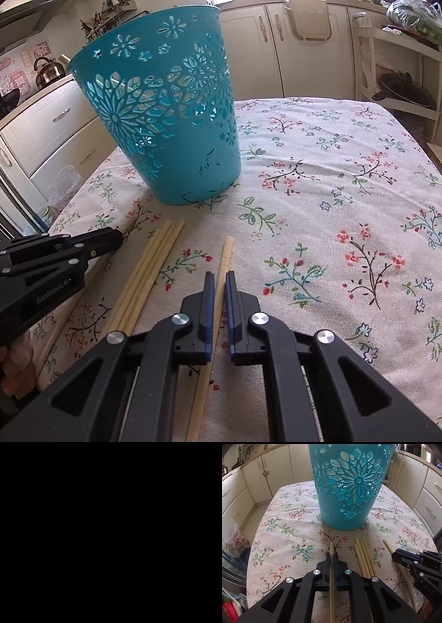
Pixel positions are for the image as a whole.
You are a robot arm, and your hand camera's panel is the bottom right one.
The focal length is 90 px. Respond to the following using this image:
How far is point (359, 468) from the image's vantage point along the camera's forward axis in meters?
0.07

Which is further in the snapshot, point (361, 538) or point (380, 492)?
point (380, 492)

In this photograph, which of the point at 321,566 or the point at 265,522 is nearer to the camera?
the point at 321,566

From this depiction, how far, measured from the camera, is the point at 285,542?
142mm

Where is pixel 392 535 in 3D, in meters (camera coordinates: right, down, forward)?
(0.131, 0.005, 0.157)

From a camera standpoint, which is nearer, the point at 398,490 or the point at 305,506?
the point at 305,506

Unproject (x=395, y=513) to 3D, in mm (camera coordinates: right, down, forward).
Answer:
(187, -57, 205)

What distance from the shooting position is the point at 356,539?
0.492 ft

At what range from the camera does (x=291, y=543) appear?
142mm

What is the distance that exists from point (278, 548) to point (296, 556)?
4.0 centimetres

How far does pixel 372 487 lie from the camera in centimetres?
9.0

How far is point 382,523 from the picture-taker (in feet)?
0.59

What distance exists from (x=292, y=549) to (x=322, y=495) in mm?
99

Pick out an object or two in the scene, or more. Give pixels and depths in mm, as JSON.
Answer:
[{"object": "floral tablecloth", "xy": [285, 520], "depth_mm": 176}, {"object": "pale chopstick", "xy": [331, 548], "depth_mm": 139}]

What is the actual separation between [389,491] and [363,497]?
0.32 m

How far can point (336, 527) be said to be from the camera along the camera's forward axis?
15.8cm

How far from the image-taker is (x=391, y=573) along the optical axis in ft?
0.36

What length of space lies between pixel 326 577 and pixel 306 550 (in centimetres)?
7.1
